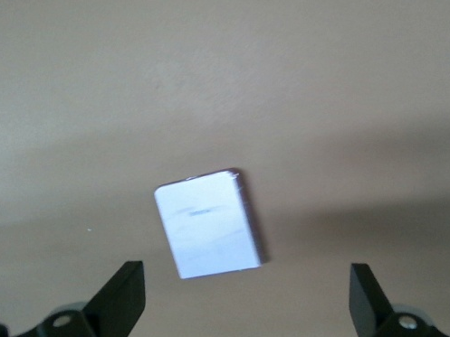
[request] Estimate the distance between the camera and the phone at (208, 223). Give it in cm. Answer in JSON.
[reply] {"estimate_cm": 29.4}
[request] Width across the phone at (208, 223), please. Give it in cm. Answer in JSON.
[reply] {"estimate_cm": 8.1}
